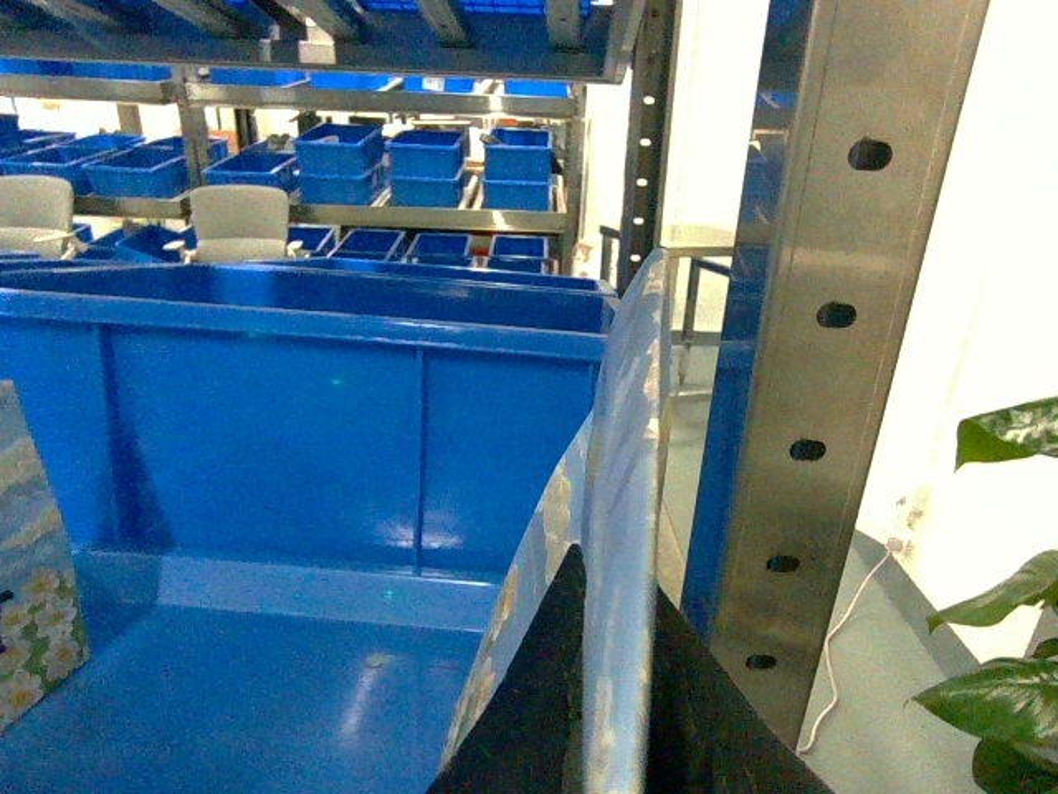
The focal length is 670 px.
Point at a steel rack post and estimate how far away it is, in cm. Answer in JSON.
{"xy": [827, 331], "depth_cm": 21.6}
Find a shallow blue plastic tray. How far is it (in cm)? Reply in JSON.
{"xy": [248, 695], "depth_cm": 34.5}
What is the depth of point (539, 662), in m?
0.073
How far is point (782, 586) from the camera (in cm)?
25.7
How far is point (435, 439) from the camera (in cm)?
39.7
